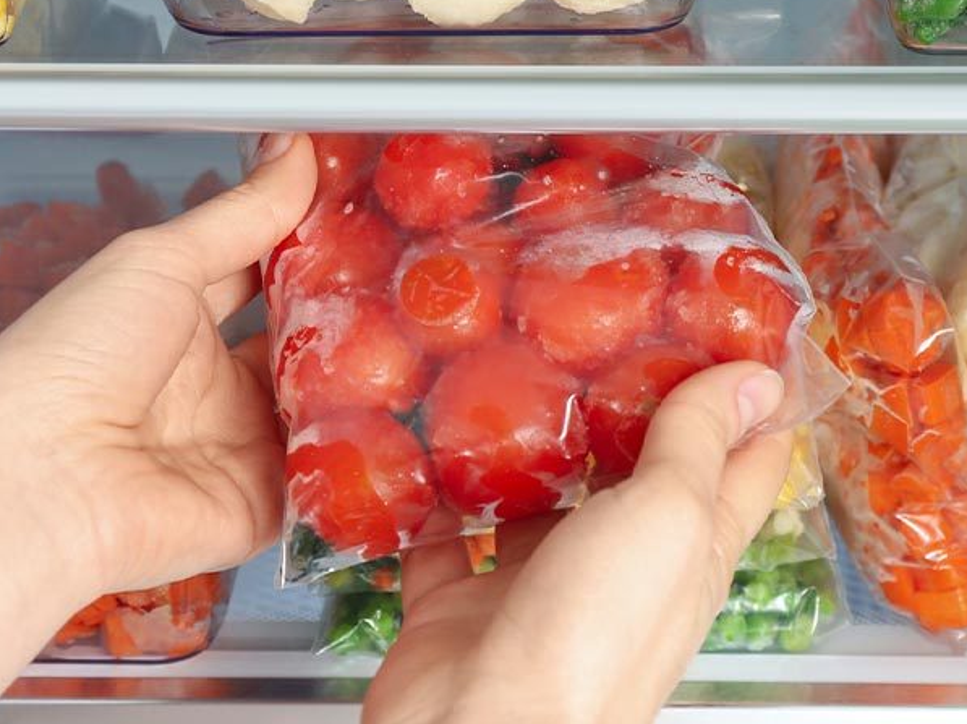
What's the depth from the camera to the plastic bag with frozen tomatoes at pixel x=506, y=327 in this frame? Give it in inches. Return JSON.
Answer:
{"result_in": 32.7}
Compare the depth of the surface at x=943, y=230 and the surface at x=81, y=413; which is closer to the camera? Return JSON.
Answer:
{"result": "surface at x=81, y=413"}
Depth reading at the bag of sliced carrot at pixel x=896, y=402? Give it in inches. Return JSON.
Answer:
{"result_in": 35.5}
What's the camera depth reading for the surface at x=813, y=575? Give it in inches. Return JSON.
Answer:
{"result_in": 36.4}
